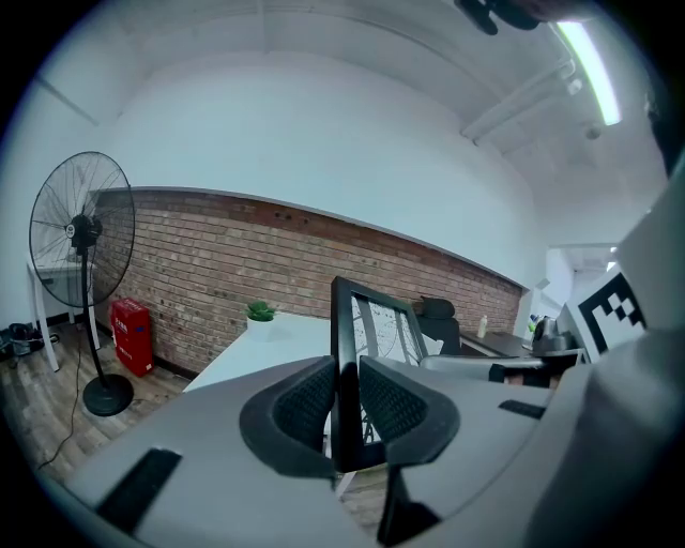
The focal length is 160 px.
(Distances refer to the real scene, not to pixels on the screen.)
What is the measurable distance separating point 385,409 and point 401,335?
0.083 metres

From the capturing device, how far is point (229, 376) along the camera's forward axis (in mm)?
356

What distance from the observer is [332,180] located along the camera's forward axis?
0.922 metres

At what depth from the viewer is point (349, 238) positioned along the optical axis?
3.618ft

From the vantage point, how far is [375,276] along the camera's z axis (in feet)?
3.802

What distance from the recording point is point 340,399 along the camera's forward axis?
0.320ft

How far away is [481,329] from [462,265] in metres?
0.637

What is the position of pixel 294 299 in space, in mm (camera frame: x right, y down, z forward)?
(-334, 157, 1051)

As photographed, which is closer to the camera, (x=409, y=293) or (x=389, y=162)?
(x=389, y=162)

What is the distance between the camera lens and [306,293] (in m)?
1.065

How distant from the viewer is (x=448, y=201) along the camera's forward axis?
3.636ft

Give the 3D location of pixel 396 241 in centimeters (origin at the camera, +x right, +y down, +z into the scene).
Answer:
(39.1, -26.1, 117.8)

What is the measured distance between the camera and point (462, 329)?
139.6cm

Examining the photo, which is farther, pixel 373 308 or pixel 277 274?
pixel 277 274

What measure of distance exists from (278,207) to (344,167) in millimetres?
501

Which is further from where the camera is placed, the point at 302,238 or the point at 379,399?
the point at 302,238

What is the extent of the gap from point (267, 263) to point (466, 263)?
1.711 meters

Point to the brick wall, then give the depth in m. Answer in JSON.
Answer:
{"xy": [215, 262], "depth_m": 0.926}
